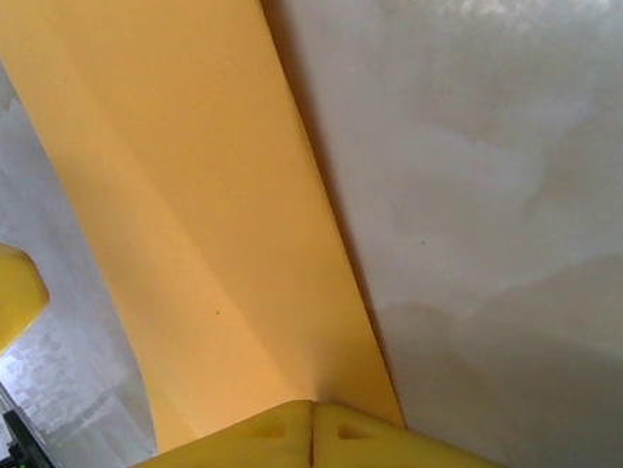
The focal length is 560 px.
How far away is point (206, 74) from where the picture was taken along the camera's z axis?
0.259 ft

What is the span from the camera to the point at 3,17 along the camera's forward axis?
13.5 cm

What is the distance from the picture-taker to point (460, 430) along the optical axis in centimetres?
7.0

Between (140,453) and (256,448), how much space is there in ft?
0.50

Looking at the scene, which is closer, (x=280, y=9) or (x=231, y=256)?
(x=280, y=9)

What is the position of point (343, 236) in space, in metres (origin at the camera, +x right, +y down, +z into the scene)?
(0.004, 0.000, 0.073)

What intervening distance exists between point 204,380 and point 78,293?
8.3 centimetres

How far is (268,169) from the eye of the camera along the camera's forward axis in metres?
0.08

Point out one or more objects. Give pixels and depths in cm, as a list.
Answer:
- paper (148, 127): 9.8 cm

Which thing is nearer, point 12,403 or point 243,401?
point 243,401

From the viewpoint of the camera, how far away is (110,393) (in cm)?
20.7

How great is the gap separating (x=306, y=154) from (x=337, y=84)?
11 millimetres

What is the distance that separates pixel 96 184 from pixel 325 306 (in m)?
0.07

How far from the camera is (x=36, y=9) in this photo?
0.385ft

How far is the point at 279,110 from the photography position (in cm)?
7.1

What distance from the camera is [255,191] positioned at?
0.08m

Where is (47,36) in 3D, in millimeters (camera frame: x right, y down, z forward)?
(-56, -42, 118)

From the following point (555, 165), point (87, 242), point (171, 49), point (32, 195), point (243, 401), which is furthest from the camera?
point (32, 195)
